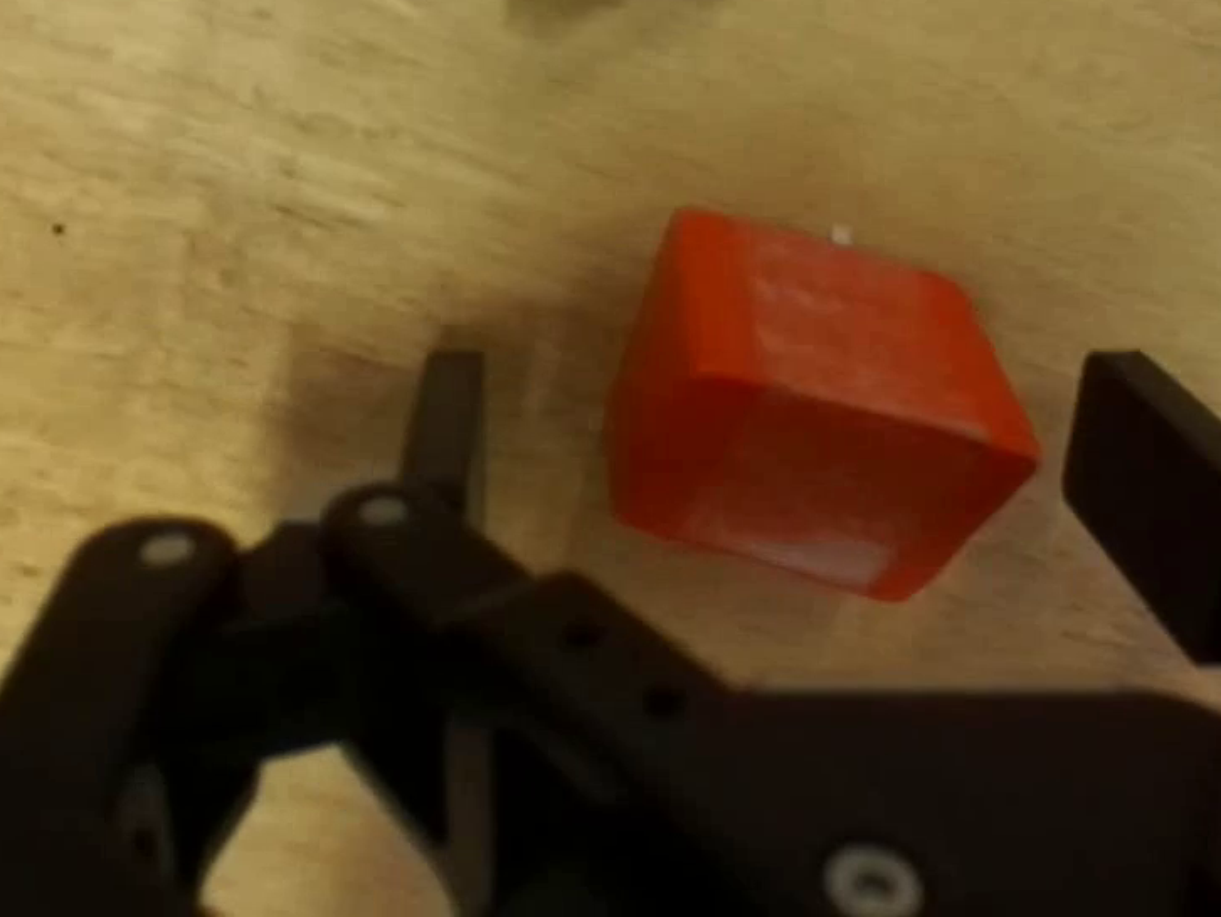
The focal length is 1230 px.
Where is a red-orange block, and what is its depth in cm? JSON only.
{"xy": [819, 431], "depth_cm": 13.3}
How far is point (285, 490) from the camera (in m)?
0.167
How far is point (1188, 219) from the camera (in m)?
0.164
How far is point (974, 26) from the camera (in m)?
0.157
